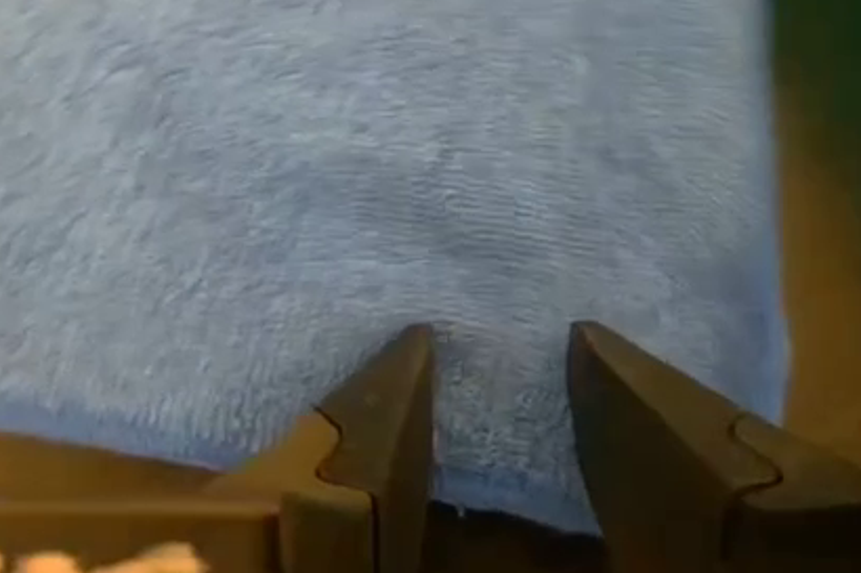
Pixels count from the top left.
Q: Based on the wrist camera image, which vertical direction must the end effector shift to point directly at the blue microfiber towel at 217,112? Move up in the image.
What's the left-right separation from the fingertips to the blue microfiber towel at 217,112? About 2in to the left, I think.
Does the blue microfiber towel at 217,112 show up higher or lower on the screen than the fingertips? In the image, the blue microfiber towel at 217,112 appears higher than the fingertips.
